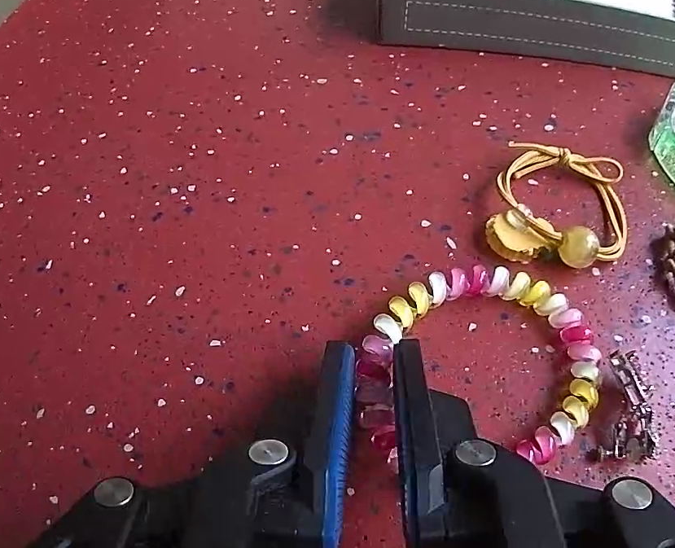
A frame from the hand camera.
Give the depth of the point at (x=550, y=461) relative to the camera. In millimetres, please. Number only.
121

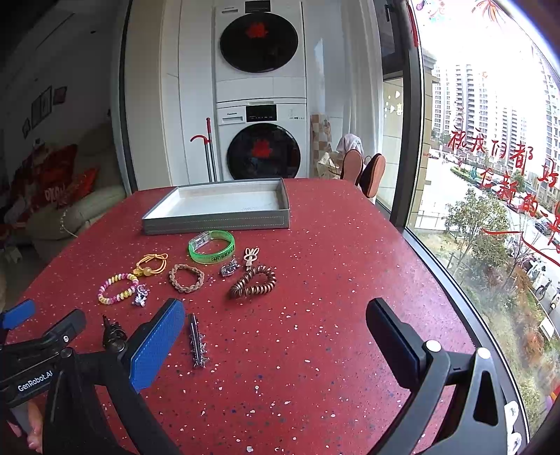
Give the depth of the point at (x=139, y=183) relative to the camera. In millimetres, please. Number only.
1147

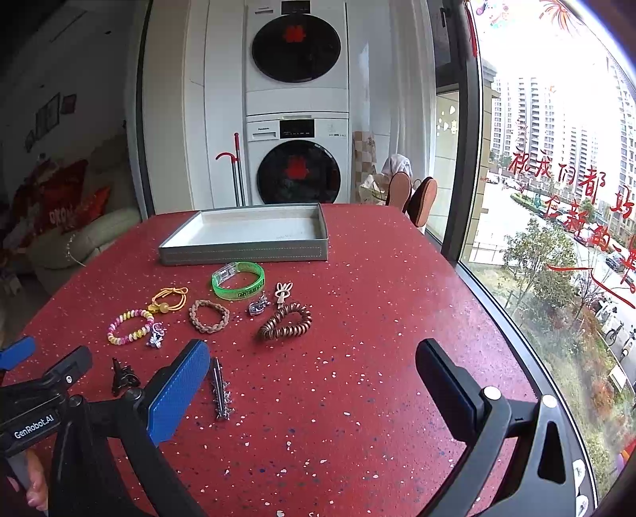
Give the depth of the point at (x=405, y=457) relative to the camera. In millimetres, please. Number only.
131

